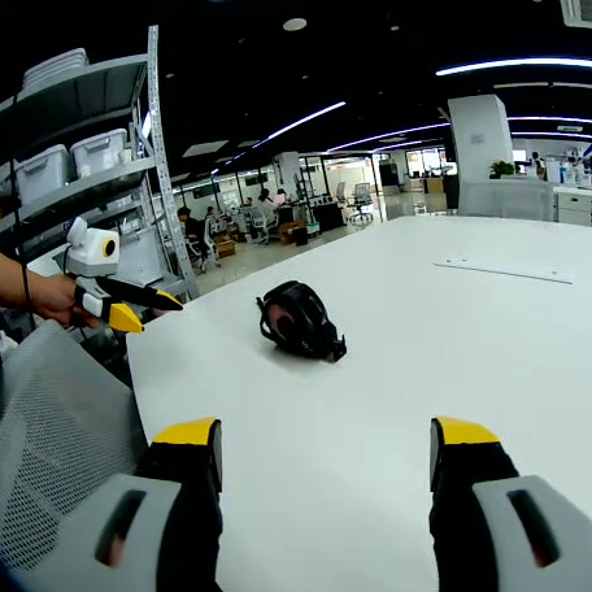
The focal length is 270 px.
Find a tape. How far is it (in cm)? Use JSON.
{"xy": [299, 320], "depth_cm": 30.3}
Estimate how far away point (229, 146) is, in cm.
479.6
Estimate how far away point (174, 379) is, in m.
0.323
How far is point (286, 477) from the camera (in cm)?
17.4
